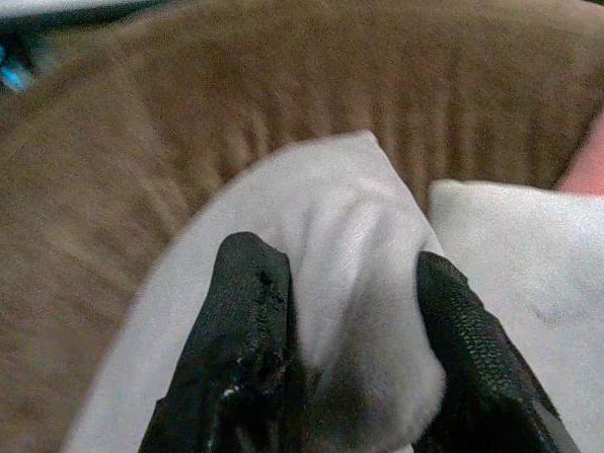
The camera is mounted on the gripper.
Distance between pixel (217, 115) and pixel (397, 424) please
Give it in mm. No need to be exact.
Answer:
365 millimeters
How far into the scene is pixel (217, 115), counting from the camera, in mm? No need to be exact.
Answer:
387 millimeters
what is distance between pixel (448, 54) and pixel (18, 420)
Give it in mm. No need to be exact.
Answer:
507 millimeters
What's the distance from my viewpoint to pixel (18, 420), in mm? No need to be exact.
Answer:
346 millimeters
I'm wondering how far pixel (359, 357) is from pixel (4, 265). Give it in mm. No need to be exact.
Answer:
361 millimeters
